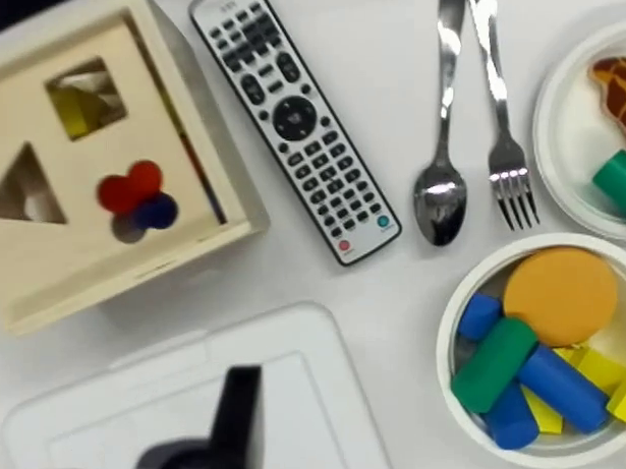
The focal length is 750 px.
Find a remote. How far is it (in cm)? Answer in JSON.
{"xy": [296, 118], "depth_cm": 49.8}
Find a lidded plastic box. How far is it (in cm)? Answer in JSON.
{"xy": [194, 400], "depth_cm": 40.3}
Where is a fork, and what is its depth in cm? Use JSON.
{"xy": [509, 159], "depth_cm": 51.9}
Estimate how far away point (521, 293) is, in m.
0.512
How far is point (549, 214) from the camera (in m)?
0.528
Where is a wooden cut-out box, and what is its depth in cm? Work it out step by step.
Pixel: (72, 165)
Edge pixels: (21, 46), (139, 284)
Apparent size = sqrt((139 - 21)^2 + (284 - 46)^2) = 266 px
Actual size ≈ 13.6 cm
Distance = focal length * actual size / apparent size = 750 * 13.6 / 266 = 38.3 cm
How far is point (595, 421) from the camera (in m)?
0.509
